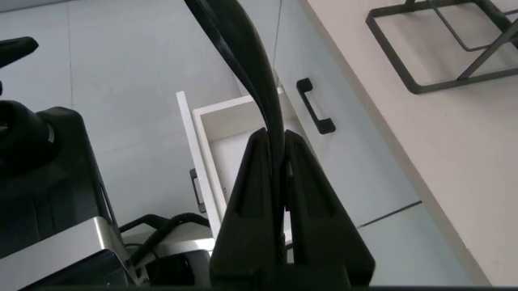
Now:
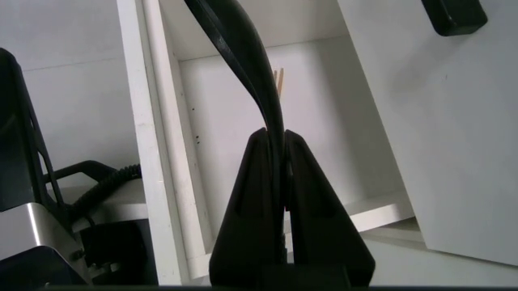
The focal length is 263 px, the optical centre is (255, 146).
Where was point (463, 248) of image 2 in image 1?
[357, 222]
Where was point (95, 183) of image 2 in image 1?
[155, 230]
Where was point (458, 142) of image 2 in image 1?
[342, 173]
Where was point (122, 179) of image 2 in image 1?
[173, 224]
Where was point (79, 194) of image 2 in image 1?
[144, 239]
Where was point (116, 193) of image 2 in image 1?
[169, 235]
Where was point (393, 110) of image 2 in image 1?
[323, 161]
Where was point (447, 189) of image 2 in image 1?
[346, 195]
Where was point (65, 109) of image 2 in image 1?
[120, 180]
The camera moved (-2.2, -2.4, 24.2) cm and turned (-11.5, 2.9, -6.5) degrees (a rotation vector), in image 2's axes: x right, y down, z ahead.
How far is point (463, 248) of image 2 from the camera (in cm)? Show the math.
Match in image 1: (357, 222)
Lens distortion: small
Without the rotation = (357, 222) rotated by (11.5, -2.9, 6.5) degrees = (332, 176)
Disparity in x = 332 - 463 = -131 px
Pixels from centre = 332 - 255 = 77 px
Depth = (focal length * move right - pixels from centre * move ahead) / disparity = (263 * (-2.2) - 77 * 24.2) / (-131) = (-578.6 - 1863.4) / (-131) = -2442 / (-131) = 18.6 cm
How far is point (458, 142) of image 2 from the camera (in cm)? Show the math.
Match in image 1: (342, 173)
Lens distortion: small
Without the rotation = (342, 173) rotated by (11.5, -2.9, 6.5) degrees = (327, 129)
Disparity in x = 327 - 458 = -131 px
Pixels from centre = 327 - 255 = 72 px
Depth = (focal length * move right - pixels from centre * move ahead) / disparity = (263 * (-2.2) - 72 * 24.2) / (-131) = (-578.6 - 1742.4) / (-131) = -2321 / (-131) = 17.7 cm
